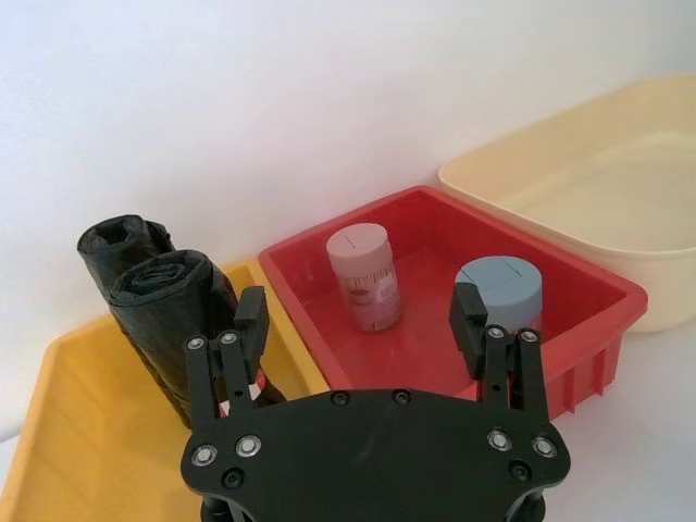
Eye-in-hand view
Input: camera to the yellow bin @ <77, 369> distance pls
Measure in cm. Digits only.
Output: 34.3
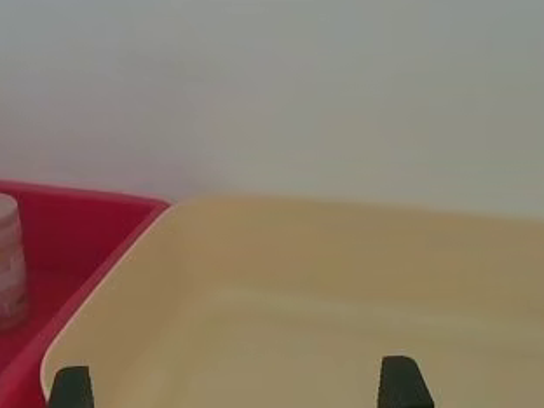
Input: camera to the cream bin @ <380, 304> distance pls
Measure in cm. Digits only.
Output: 46.0
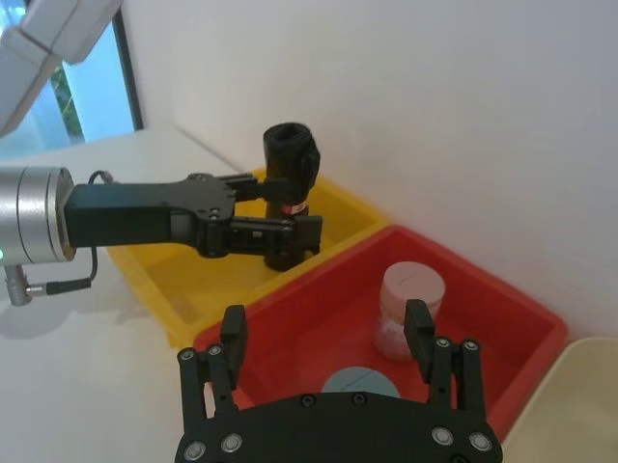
Input: camera to the spot at pixel <381, 124> distance pls
Measure in cm. Digits only.
Output: 38.0
